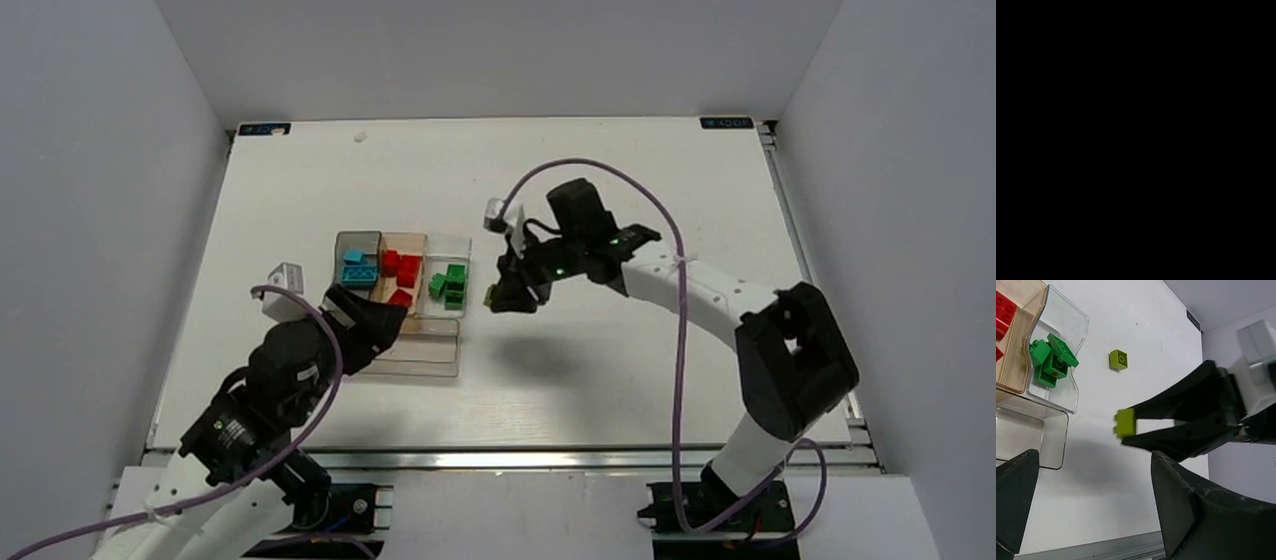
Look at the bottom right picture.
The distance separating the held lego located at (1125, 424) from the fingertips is 14.2 centimetres.
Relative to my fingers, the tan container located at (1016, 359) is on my left.
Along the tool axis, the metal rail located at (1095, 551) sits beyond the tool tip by 1.4 centimetres.
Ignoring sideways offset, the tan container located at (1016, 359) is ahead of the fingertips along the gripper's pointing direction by 20.2 centimetres.
